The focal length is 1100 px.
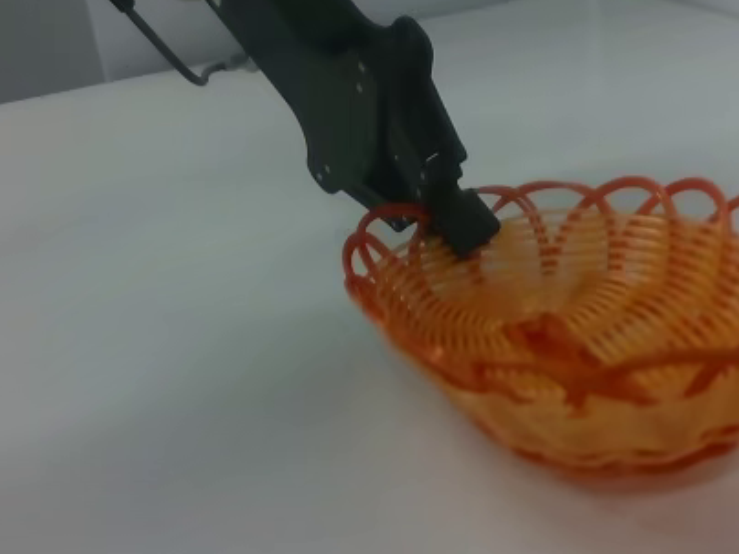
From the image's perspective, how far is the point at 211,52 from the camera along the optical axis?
839 mm

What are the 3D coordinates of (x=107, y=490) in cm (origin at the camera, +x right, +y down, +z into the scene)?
(-7.9, 6.4, 33.5)

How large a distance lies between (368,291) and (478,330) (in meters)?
0.040

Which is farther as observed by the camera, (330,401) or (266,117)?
(266,117)

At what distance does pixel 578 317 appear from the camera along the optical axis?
1.190 feet

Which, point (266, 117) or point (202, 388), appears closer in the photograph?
point (202, 388)

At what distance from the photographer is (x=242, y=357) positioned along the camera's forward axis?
0.400 m

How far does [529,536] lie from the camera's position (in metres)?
0.289

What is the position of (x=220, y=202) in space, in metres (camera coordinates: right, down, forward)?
(-0.074, -0.037, 0.551)

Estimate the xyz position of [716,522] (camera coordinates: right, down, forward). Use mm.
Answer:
(90, 64, 285)

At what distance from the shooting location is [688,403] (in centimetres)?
27.5

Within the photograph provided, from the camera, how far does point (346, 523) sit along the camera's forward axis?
0.304m

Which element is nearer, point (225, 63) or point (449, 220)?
point (449, 220)

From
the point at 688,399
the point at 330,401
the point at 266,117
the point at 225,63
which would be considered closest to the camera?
the point at 688,399

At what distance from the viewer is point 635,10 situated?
2.658 feet

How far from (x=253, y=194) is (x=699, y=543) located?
0.331 meters

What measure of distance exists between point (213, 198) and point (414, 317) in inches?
8.83

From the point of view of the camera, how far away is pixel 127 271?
48.6 cm

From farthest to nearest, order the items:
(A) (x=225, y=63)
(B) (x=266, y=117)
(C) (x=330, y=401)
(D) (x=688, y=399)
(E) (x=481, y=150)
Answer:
(A) (x=225, y=63) → (B) (x=266, y=117) → (E) (x=481, y=150) → (C) (x=330, y=401) → (D) (x=688, y=399)

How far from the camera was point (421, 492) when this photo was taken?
31.3cm

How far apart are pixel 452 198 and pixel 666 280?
0.075m

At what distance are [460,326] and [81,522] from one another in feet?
0.435
